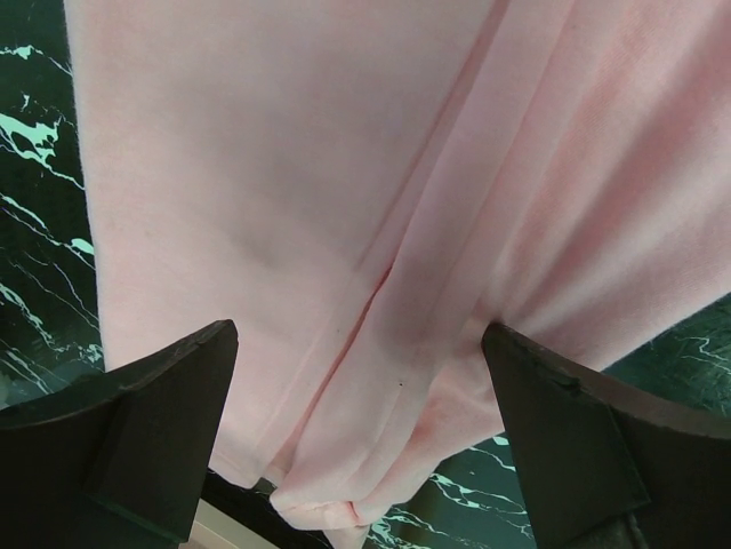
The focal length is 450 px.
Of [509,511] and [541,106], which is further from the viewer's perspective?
[509,511]

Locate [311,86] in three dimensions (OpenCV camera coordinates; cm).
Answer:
(-1.5, -5.3, 12.3)

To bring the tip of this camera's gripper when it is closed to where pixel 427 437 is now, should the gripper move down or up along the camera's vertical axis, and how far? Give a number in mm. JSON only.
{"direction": "down", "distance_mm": 45}

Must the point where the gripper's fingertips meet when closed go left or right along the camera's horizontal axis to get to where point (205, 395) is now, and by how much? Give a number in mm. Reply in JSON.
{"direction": "left", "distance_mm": 43}

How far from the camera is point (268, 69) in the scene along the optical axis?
0.409 feet

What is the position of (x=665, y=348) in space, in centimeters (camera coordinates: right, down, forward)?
(8.7, 2.0, 12.9)

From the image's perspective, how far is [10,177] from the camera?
21.0 centimetres

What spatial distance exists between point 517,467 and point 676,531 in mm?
61

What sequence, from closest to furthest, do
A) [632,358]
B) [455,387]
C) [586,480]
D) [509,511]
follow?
[586,480] < [632,358] < [455,387] < [509,511]

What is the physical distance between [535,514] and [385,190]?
9.5 centimetres

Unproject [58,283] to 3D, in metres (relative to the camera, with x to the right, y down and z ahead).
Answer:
(-0.179, 0.003, 0.255)

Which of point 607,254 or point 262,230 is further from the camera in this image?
point 262,230

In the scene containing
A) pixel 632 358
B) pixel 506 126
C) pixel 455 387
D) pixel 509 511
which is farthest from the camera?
pixel 509 511

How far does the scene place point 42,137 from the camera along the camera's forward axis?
0.600ft

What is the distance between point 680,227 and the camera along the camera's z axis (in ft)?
0.341

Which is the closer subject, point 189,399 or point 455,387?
point 189,399

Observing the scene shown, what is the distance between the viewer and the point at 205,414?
0.122 m

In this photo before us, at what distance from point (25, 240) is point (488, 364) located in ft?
0.821

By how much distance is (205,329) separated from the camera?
0.438 feet

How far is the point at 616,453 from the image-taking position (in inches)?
2.94

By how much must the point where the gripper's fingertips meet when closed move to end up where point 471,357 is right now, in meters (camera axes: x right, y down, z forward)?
(0.037, 0.007, 0.002)

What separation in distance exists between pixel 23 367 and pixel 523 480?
0.419 meters

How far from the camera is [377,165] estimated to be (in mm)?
129

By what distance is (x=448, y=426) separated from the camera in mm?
173

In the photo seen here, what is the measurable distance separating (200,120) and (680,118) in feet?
0.431

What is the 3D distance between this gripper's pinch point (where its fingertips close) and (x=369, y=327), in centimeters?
1.1
